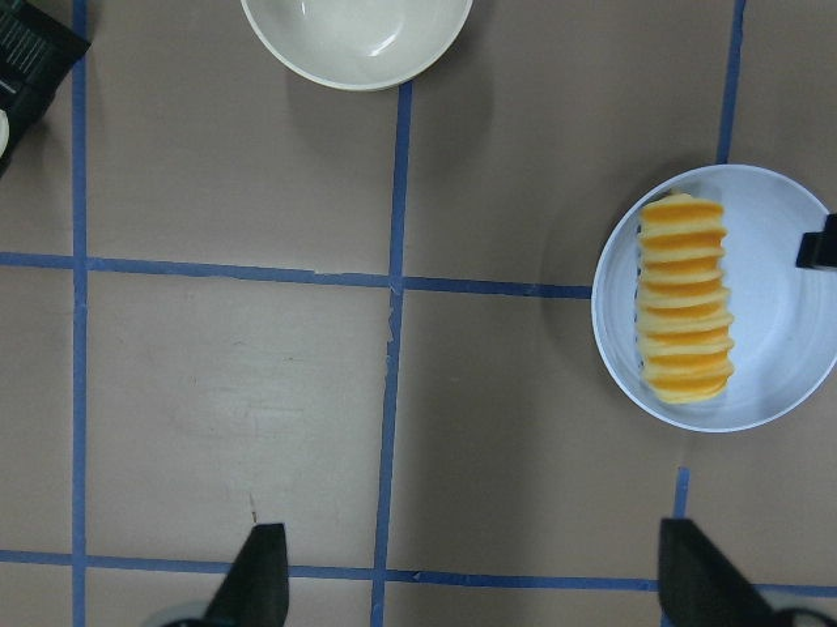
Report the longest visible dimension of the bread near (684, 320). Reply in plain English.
At full length, the bread near (684, 320) measures close to 6.0 inches.

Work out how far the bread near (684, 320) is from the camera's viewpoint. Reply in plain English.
From where the picture was taken, the bread near (684, 320) is about 17.1 inches away.

